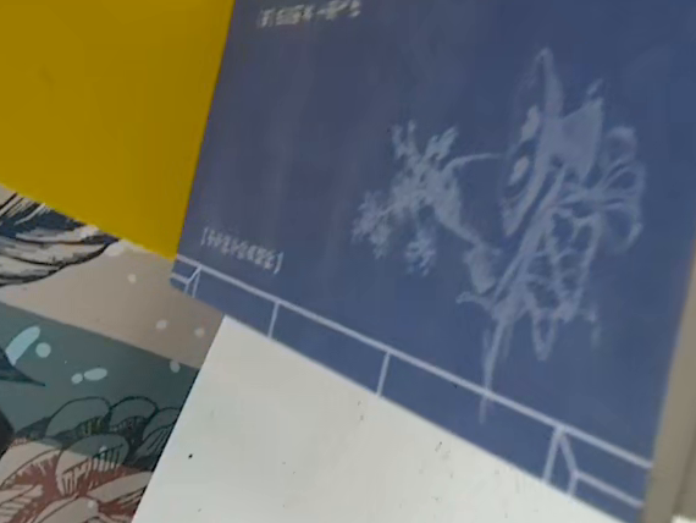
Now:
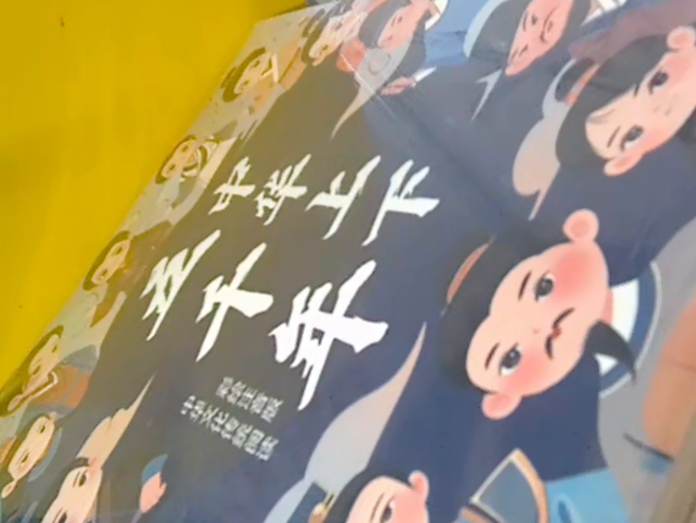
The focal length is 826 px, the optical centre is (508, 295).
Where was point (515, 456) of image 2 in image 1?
out of view
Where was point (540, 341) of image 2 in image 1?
out of view
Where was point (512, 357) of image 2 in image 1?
out of view
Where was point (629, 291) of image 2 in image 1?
out of view
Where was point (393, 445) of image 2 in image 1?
out of view
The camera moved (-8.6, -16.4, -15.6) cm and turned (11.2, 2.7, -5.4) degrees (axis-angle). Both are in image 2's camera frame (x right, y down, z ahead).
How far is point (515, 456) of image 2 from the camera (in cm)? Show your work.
In image 1: out of view, so can't triangulate
Depth by eye ≈ 12.0 cm
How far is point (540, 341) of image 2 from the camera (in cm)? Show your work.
In image 1: out of view, so can't triangulate
Depth by eye ≈ 12.8 cm
